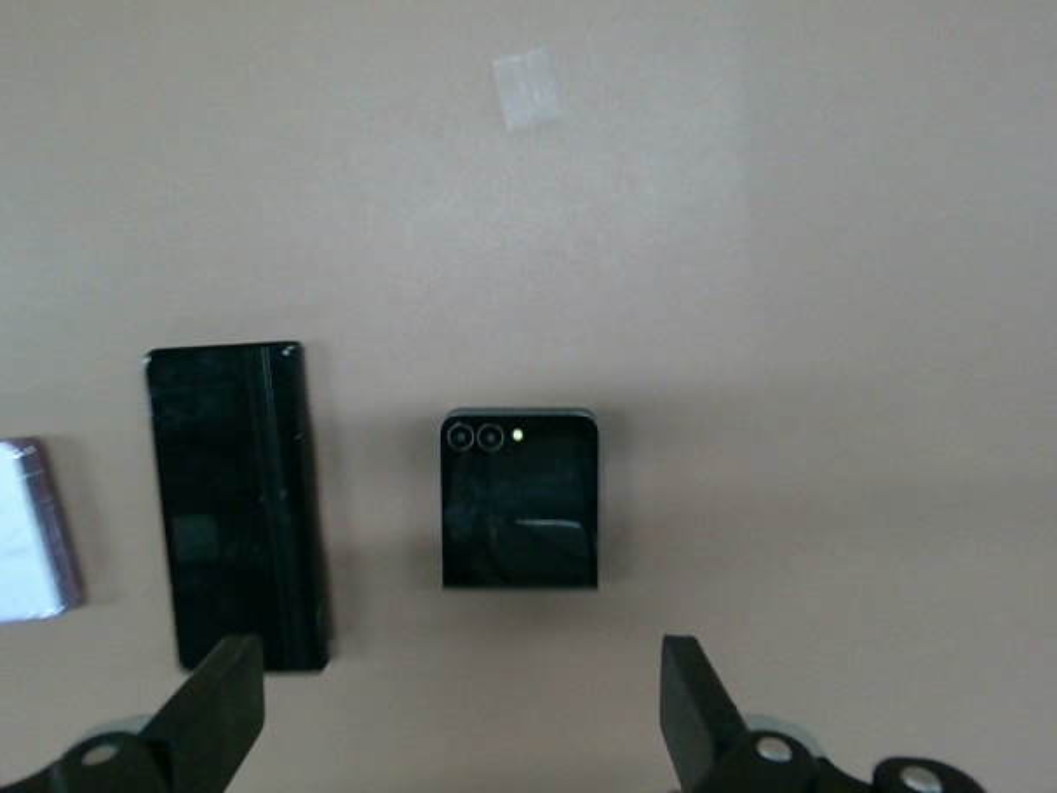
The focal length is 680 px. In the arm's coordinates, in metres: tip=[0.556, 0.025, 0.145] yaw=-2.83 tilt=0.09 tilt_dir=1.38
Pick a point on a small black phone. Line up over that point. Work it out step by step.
Small black phone: at (519, 504)
Where the gripper would land: (495, 485)
Gap right in the image ≈ 0.010 m
Gap up in the image ≈ -0.008 m
Image right, in the arm's axes = (cos(yaw), sin(yaw)) = (cos(-2.83), sin(-2.83)) = (-0.952, -0.307)
Image up, in the arm's axes = (-sin(yaw), cos(yaw)) = (0.307, -0.952)
Move = gap right × image right + gap up × image up = 0.010 × (-0.952, -0.307) + (-0.008) × (0.307, -0.952) = (-0.012, 0.005) m
Target = tip + move = (0.556, 0.025) + (-0.012, 0.005) = (0.544, 0.030) m
Length of the move = √((-0.012)² + 0.005²) = 0.013 m
Lined up already (within 0.02 m)? 0.013 < 0.02, so yes
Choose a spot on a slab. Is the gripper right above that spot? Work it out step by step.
Slab: at (237, 504)
Where the gripper would land: (495, 485)
Gap right in the image ≈ -0.120 m
Gap up in the image ≈ -0.008 m
Image right, in the arm's axes = (cos(yaw), sin(yaw)) = (cos(-2.83), sin(-2.83)) = (-0.952, -0.307)
Image up, in the arm's axes = (-sin(yaw), cos(yaw)) = (0.307, -0.952)
Move = gap right × image right + gap up × image up = -0.120 × (-0.952, -0.307) + (-0.008) × (0.307, -0.952) = (0.112, 0.044) m
Target = tip + move = (0.556, 0.025) + (0.112, 0.044) = (0.668, 0.069) m
Length of the move = √(0.112² + 0.044²) = 0.120 m
Lined up (within 0.02 m)? 0.120 ≥ 0.02, so no
